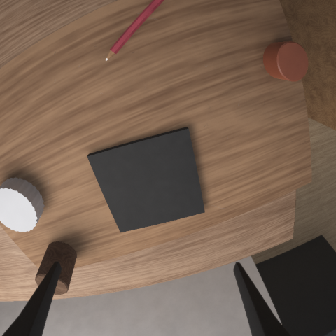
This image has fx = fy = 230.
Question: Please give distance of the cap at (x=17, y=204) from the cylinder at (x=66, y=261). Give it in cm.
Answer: Roughly 8.8 cm.

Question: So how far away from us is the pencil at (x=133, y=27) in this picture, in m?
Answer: Estimated at 0.160 m.

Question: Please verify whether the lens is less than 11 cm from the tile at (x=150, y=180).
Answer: Nope.

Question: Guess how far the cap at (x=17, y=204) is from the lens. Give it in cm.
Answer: About 20.0 cm.

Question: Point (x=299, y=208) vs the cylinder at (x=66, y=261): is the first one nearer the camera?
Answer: Nope.

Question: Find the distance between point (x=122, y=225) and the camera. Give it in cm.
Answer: About 24.4 cm.

